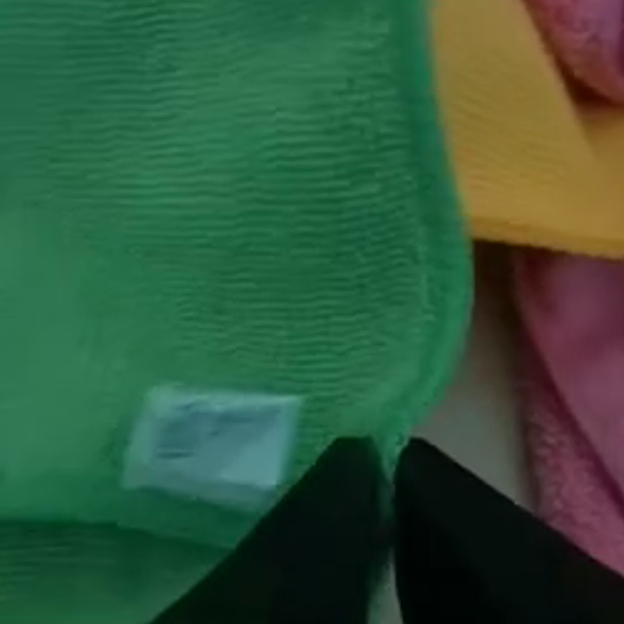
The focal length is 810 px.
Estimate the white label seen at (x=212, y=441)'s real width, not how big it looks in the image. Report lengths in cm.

Looks like 1.6 cm.

